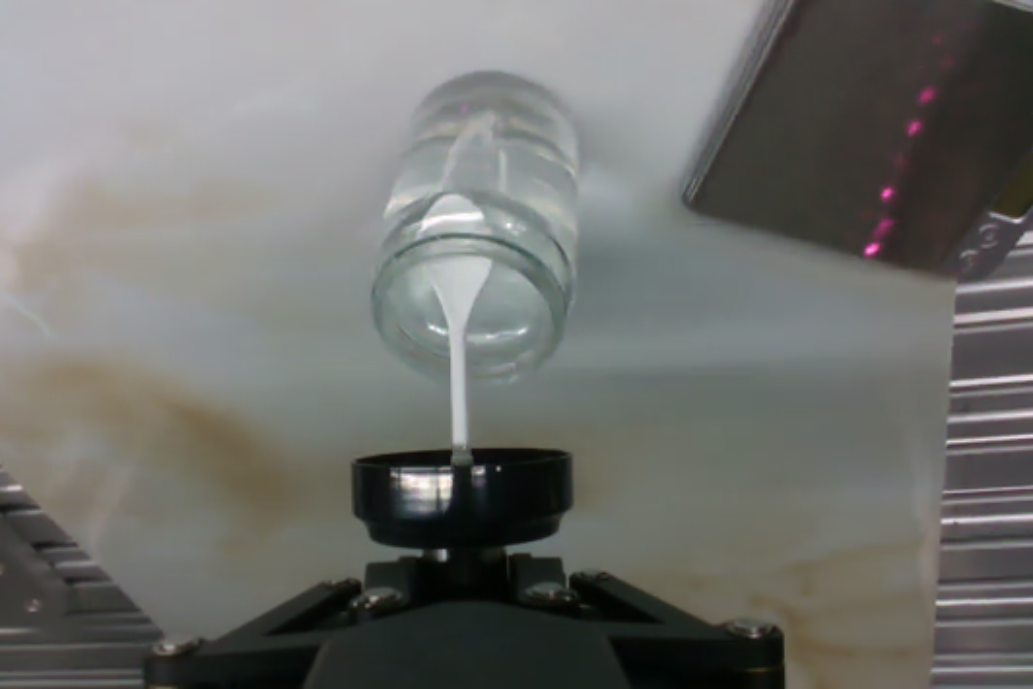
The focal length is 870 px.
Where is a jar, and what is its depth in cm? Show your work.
Pixel: (484, 191)
Edges: (385, 211), (575, 241)
Apparent size = sqrt((575 - 385)^2 + (241 - 211)^2) = 192 px
Actual size: about 6.1 cm
Distance from the camera = focal length * actual size / apparent size = 870 * 6.1 / 192 = 27.6 cm
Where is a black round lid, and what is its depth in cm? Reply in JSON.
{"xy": [432, 503], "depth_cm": 15.0}
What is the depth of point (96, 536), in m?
0.555
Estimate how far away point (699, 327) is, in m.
0.389
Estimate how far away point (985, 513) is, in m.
0.455
